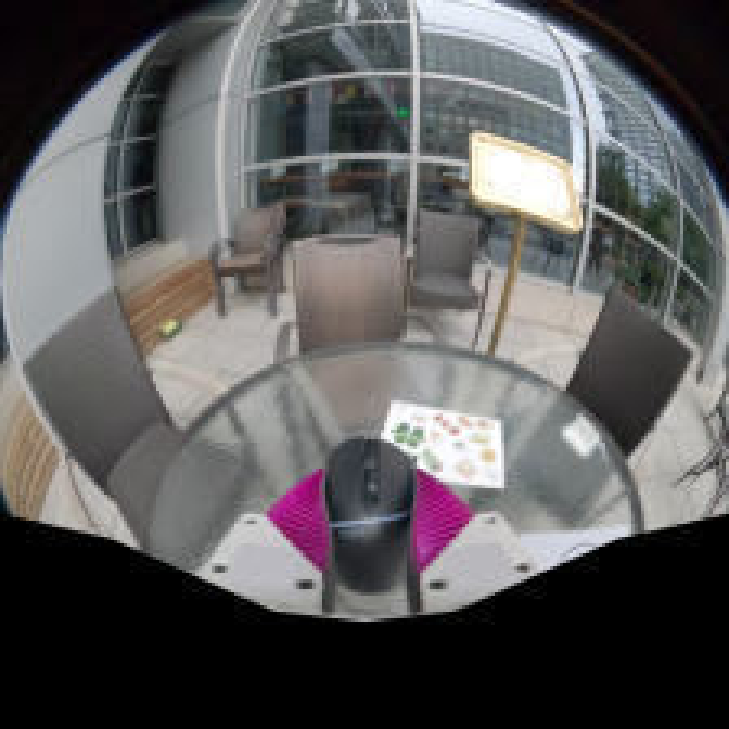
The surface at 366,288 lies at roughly one hundred twenty-six centimetres from the camera.
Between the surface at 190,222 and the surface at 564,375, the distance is three hundred ninety-eight centimetres.
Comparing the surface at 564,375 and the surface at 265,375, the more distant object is the surface at 564,375.
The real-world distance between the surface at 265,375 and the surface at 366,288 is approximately seventy-nine centimetres.
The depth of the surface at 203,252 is two hundred sixty-three centimetres.
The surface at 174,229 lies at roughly two hundred fifty-four centimetres from the camera.
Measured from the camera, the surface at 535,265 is two hundred forty-six centimetres away.
